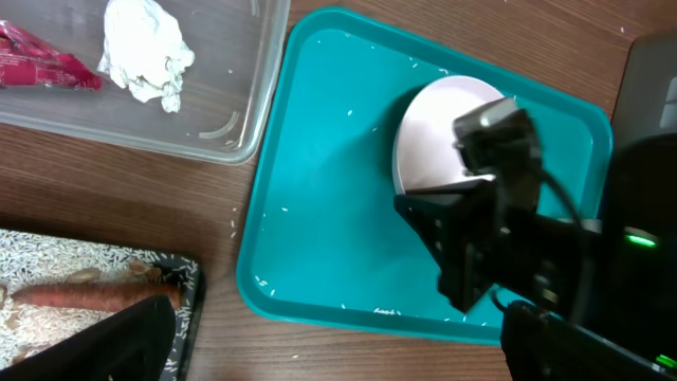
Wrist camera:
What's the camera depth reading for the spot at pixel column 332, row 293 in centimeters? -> 35.4
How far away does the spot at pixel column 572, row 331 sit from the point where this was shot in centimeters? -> 7.2
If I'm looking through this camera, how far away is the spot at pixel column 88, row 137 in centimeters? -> 26.7
